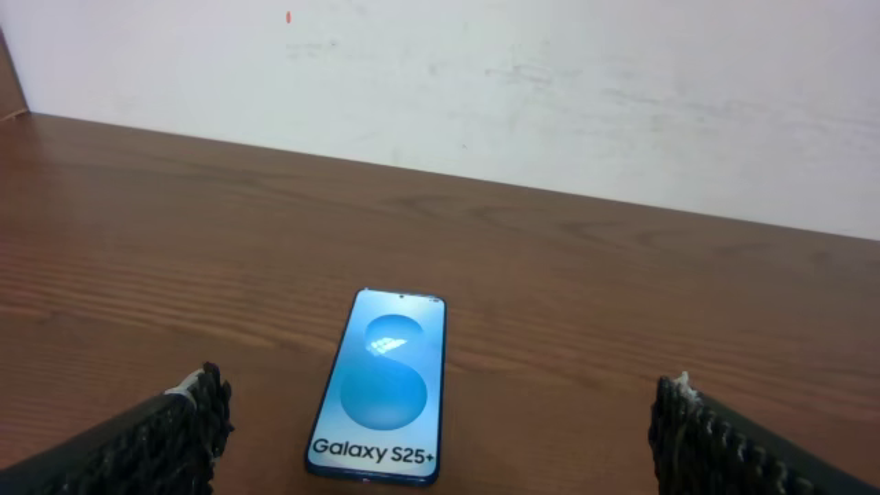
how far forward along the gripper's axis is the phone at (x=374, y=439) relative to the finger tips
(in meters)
0.112
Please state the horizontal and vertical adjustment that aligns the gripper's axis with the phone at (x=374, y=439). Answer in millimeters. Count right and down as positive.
-39, 140
